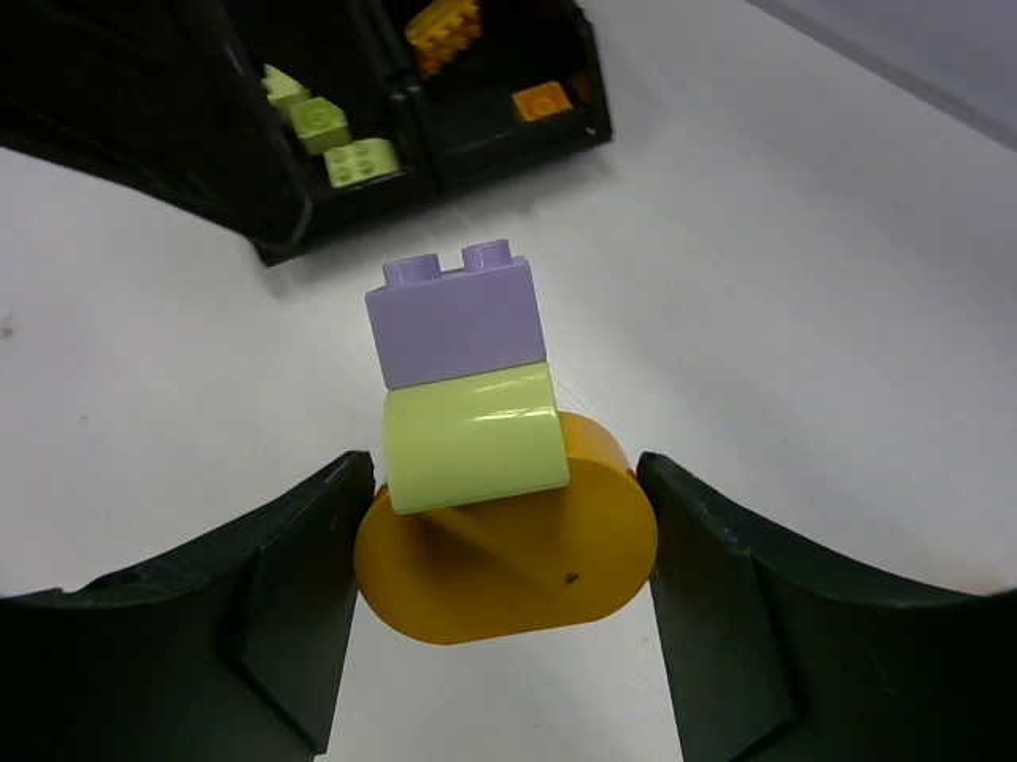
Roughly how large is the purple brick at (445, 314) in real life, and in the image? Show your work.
Physical size ≈ 3.1 cm
Edges: (373, 329), (535, 297)
Size in pixels = √((535 − 373)² + (329 − 297)²) = 165 px
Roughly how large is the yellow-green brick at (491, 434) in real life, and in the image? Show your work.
Physical size ≈ 3.1 cm
Edges: (385, 454), (557, 423)
Size in pixels = √((557 − 385)² + (454 − 423)²) = 175 px
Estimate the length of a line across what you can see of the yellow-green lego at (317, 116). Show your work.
Physical size ≈ 3.9 cm
Edges: (310, 98), (329, 149)
Size in pixels = √((329 − 310)² + (149 − 98)²) = 54 px
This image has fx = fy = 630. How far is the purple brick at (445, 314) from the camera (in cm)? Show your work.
Depth = focal length × physical size ÷ size in pixels = 630 × 3.1 ÷ 165 = 11.8 cm
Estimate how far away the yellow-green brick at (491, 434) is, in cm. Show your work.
Depth = focal length × physical size ÷ size in pixels = 630 × 3.1 ÷ 175 = 11.2 cm
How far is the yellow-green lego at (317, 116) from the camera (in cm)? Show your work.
Depth = focal length × physical size ÷ size in pixels = 630 × 3.9 ÷ 54 = 45.5 cm
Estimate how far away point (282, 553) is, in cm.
9.1
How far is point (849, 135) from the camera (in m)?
0.427
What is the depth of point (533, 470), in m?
0.110
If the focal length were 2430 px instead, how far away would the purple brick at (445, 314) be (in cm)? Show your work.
Depth = focal length × physical size ÷ size in pixels = 2430 × 3.1 ÷ 165 = 45.7 cm
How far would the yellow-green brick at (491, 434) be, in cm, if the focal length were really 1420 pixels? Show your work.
Depth = focal length × physical size ÷ size in pixels = 1420 × 3.1 ÷ 175 = 25.2 cm
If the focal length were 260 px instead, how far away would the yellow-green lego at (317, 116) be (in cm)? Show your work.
Depth = focal length × physical size ÷ size in pixels = 260 × 3.9 ÷ 54 = 18.8 cm
